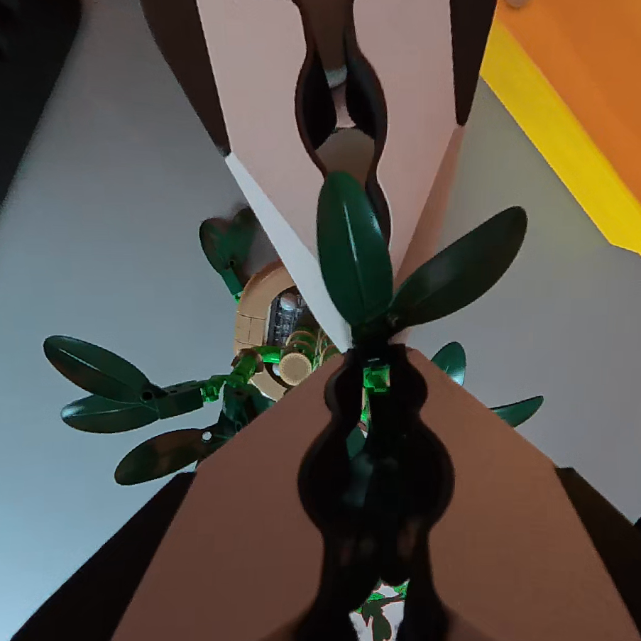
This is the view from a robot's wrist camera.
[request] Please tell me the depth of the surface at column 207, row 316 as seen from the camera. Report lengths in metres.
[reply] 0.397 m.
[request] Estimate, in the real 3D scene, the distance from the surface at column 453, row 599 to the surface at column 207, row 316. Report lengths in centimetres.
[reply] 34.4 cm.
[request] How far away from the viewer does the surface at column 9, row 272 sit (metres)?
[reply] 0.395 m.
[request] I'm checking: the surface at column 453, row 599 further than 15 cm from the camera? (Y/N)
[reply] N.
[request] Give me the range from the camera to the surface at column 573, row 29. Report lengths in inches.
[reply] 14.2 in.
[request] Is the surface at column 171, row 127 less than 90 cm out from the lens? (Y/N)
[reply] Y.
